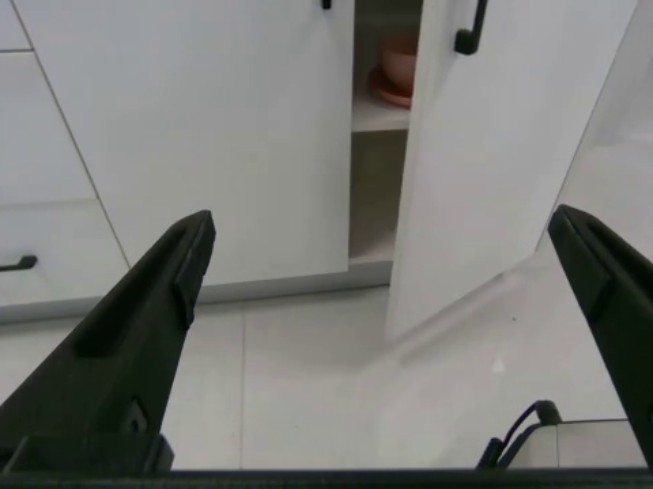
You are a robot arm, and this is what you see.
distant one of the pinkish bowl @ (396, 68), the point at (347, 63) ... the pinkish bowl @ (396, 68)
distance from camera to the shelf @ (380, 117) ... 0.70 meters
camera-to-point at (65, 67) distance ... 0.58 meters
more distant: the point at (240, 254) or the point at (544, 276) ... the point at (544, 276)
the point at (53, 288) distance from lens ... 0.81 meters
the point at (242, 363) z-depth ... 0.84 meters
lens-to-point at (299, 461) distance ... 0.70 meters
